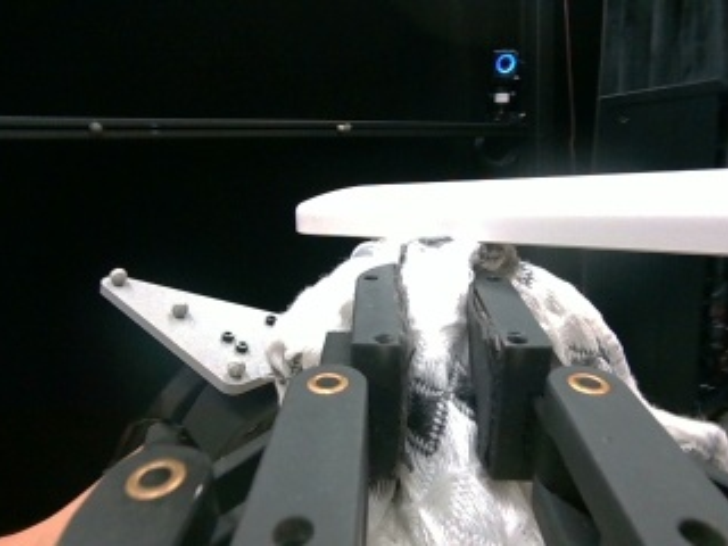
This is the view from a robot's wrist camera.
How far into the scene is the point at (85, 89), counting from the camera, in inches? 39.6
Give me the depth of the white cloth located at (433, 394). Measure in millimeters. 86
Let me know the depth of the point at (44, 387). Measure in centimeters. 106.2
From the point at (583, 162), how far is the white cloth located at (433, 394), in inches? 67.7
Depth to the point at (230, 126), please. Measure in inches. 44.3
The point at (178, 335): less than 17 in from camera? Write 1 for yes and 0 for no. 1
